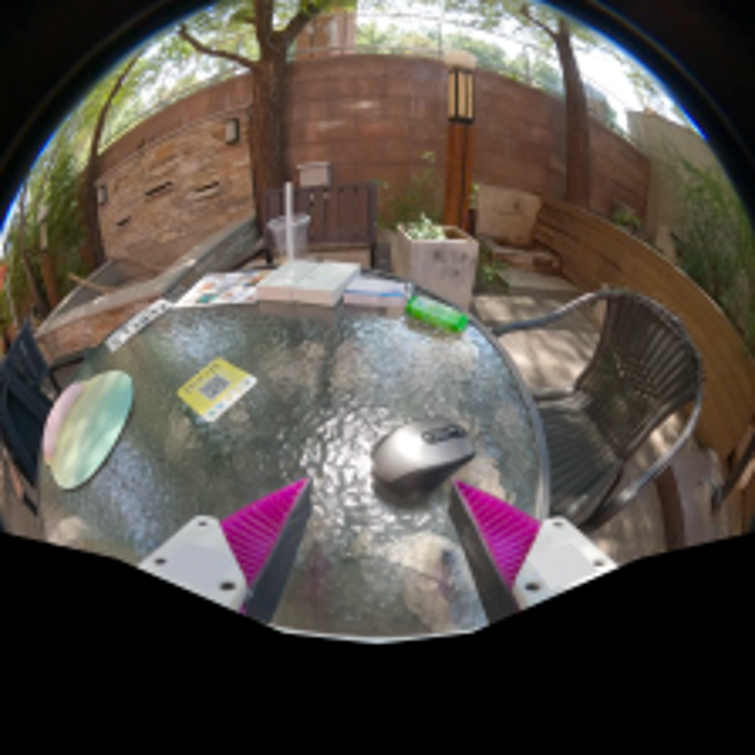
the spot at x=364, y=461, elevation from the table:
0.0 centimeters
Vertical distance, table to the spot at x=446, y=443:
3.1 centimeters
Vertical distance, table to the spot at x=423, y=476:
2.6 centimeters
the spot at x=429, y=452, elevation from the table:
3.4 centimeters
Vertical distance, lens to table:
22.9 centimeters
